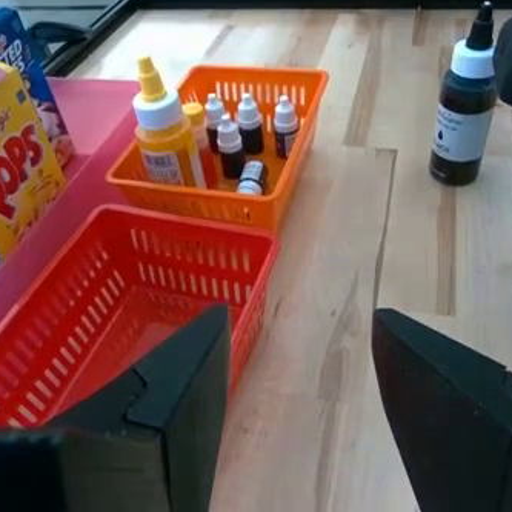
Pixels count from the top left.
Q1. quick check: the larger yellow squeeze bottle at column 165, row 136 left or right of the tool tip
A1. Left.

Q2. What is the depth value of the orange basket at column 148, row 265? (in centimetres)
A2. 30 centimeters.

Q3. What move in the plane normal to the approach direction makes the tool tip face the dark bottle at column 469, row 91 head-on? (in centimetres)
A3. Right by 12 centimeters, up by 4 centimeters.

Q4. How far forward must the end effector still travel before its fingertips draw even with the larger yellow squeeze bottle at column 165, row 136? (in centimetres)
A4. 20 centimeters.

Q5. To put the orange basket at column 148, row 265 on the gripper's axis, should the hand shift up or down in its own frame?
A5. Down.

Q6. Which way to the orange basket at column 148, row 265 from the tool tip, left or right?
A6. Left.

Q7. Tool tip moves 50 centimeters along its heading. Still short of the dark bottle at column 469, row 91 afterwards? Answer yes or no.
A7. No.

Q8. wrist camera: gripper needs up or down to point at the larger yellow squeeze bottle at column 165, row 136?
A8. Up.

